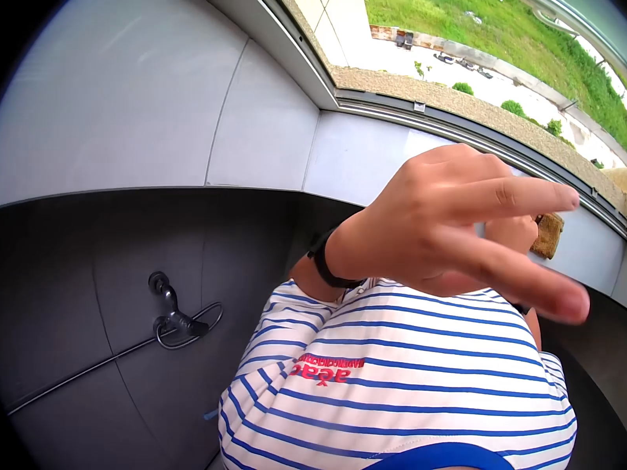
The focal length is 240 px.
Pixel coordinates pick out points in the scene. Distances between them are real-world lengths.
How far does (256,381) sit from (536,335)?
1.420ft

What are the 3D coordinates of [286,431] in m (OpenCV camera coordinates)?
(-0.025, 0.144, 0.133)

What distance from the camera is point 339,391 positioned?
0.153 metres

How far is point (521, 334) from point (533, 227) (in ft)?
0.583

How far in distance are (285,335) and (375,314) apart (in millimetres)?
95

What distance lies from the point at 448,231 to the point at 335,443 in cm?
15.4

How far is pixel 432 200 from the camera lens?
111mm

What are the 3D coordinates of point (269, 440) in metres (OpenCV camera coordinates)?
(-0.037, 0.150, 0.128)

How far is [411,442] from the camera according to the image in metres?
0.104

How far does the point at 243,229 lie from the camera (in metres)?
0.941

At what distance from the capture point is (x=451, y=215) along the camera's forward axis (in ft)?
0.329

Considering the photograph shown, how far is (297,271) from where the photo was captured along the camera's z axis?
315 millimetres

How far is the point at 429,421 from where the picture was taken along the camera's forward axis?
0.115 metres

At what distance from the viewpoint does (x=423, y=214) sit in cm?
11.4

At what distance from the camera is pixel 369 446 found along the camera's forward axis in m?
0.111

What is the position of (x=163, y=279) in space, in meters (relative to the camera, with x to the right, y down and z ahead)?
(-0.413, 0.112, 0.560)
